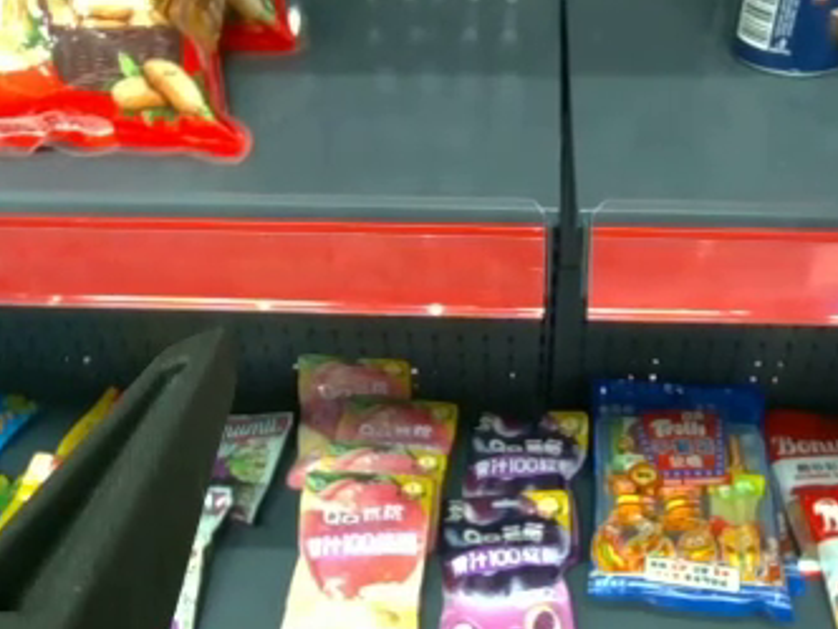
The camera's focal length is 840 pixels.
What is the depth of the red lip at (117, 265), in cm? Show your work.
Physical size ≈ 3.9 cm
Endpoints: (117, 306), (119, 217)
Size in pixels = √((119 - 117)² + (306 - 217)²) = 89 px
Depth = focal length × physical size / size in pixels = 840 × 3.9 / 89 = 36.8 cm
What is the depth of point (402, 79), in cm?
44.9
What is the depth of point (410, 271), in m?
0.357
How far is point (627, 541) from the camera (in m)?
0.673
